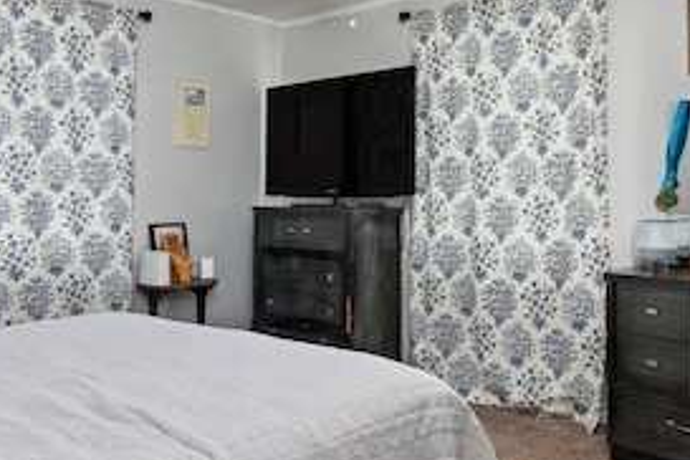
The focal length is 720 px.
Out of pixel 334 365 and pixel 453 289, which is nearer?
pixel 334 365

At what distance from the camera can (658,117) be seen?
12.1 ft

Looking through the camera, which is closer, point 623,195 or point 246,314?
point 623,195

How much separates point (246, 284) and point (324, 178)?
1060 mm

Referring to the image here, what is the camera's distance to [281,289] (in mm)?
4858

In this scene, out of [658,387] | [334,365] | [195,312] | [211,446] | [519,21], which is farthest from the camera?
[195,312]

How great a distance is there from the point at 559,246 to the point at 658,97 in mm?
934

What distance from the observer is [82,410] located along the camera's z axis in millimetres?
1945

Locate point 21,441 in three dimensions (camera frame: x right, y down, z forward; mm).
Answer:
(-777, 502, 1736)

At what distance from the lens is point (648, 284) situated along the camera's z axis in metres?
3.28

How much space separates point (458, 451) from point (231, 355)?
2.68 feet

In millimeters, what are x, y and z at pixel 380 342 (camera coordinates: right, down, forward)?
(221, 703, 4598)

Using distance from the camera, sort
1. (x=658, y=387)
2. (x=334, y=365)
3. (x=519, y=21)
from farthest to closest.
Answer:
(x=519, y=21)
(x=658, y=387)
(x=334, y=365)

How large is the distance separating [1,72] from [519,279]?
3.12 meters

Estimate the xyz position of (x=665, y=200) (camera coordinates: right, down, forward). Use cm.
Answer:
(159, -15, 357)

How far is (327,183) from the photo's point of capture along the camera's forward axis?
483 centimetres

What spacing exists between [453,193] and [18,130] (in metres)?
2.55

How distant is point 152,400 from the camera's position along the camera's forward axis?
2.00 metres

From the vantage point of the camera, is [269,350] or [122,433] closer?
[122,433]

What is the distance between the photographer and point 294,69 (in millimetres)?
5379

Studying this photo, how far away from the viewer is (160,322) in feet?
10.0

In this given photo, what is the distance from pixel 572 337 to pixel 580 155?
99 cm

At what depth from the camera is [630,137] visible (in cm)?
379
